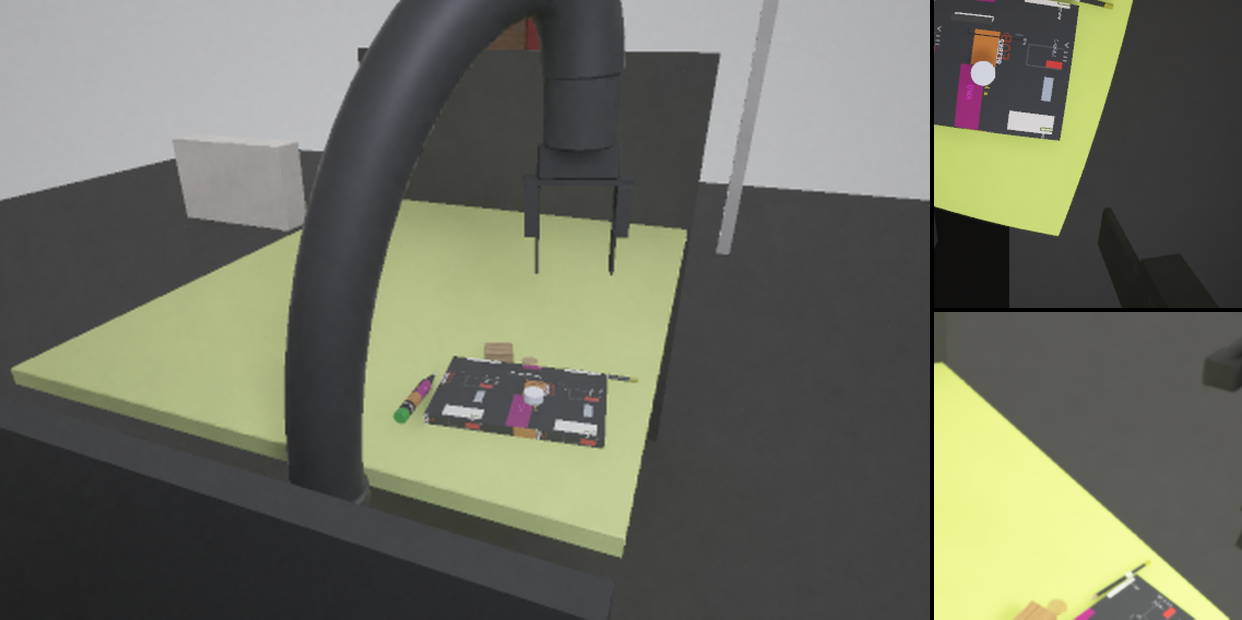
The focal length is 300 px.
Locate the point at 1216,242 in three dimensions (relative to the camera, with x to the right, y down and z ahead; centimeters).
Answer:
(68.4, 48.6, 144.1)

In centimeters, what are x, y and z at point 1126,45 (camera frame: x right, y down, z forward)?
(14.9, -38.2, 101.0)

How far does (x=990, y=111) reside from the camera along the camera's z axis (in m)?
0.315

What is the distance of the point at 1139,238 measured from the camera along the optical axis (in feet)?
4.216

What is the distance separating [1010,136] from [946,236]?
579 millimetres

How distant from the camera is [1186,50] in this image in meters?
1.078

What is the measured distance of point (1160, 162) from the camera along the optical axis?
1188mm

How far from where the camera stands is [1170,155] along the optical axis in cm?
119.2

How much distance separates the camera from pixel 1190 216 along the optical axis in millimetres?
1325

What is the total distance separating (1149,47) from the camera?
1.034 meters

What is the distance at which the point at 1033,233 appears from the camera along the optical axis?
1.147m

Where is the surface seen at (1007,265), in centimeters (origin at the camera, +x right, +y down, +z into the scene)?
(-20.4, 31.4, 75.6)

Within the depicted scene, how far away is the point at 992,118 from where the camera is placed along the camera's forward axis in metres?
0.318
